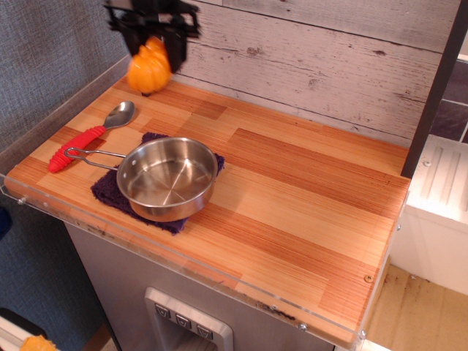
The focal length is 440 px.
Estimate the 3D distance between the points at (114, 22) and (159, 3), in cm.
6.3
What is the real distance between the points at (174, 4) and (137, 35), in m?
0.053
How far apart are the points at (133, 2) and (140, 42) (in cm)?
4.8
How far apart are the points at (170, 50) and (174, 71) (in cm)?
2.4
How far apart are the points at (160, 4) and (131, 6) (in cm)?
3.3
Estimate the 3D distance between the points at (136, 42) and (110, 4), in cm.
4.3
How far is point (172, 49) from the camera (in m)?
0.444
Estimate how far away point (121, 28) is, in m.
0.448
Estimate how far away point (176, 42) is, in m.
0.437
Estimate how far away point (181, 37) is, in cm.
44.2
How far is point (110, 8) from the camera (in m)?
0.446
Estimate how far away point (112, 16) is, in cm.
45.6
